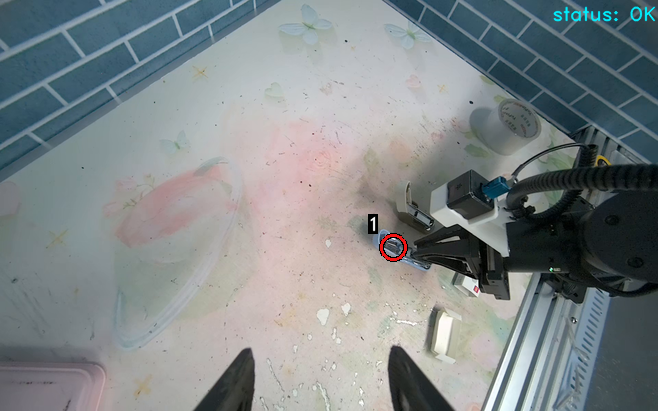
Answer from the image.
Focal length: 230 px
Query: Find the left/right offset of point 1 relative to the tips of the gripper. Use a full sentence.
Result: Seen from the wrist camera, point 1 is offset from the fingertips by 11.6 cm to the right.
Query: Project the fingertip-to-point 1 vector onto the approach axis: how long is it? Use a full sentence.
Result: In the gripper's forward direction, the gap from the tips to point 1 measures 23.8 cm.
